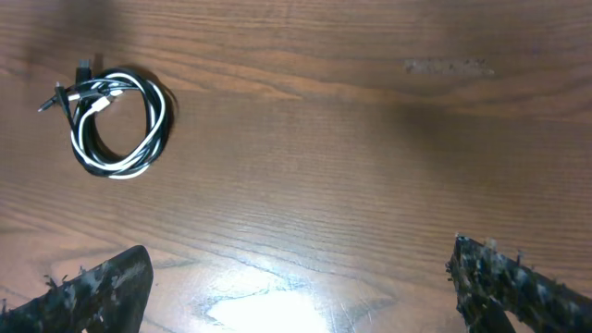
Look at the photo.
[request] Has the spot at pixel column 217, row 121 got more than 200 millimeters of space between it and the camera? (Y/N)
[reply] Y
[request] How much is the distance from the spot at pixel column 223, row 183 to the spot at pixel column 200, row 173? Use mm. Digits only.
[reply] 28
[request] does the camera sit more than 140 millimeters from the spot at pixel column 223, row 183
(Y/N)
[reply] Y
